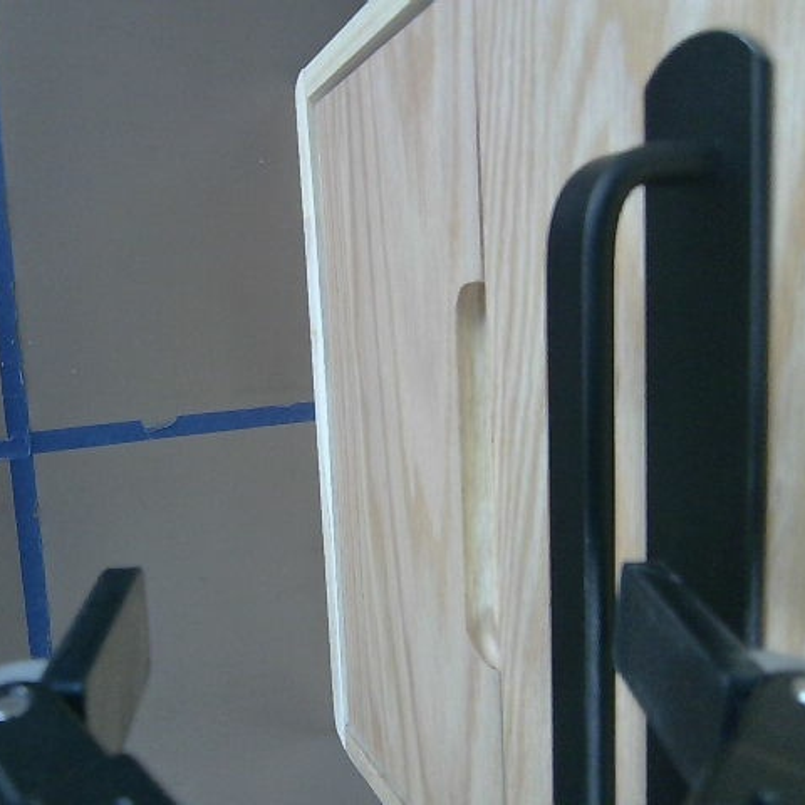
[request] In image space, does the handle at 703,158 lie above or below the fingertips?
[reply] above
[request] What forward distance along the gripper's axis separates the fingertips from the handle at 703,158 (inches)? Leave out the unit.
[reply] 0.3
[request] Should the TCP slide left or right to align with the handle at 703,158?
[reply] right
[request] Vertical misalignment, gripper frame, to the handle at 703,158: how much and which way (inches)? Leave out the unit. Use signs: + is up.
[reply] +3.3
